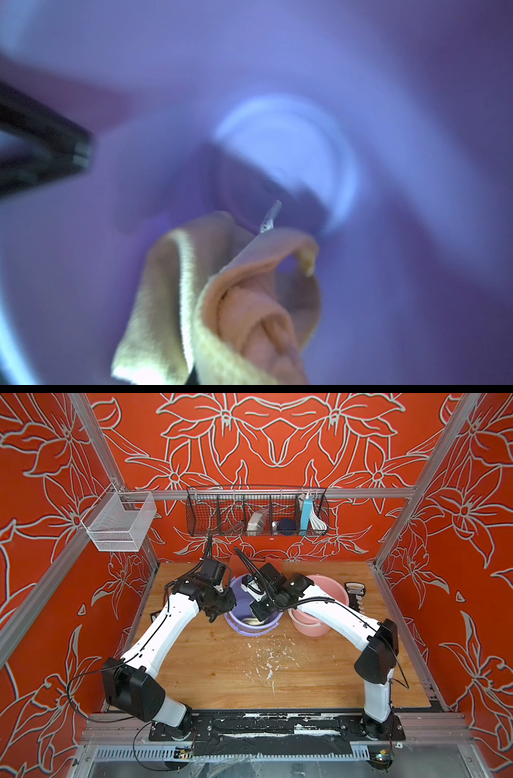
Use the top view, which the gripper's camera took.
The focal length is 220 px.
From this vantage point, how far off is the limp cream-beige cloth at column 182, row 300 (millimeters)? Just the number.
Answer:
104
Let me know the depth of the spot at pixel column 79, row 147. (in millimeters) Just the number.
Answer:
68
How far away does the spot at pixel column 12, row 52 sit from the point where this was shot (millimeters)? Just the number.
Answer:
53
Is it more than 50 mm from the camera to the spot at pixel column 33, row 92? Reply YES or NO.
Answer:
YES
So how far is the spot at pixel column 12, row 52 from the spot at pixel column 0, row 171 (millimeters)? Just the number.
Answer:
32
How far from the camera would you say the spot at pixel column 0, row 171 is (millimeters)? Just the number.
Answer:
54
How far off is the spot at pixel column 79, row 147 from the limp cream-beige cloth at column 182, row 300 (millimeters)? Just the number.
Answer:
78
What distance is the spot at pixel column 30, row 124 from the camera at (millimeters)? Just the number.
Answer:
56
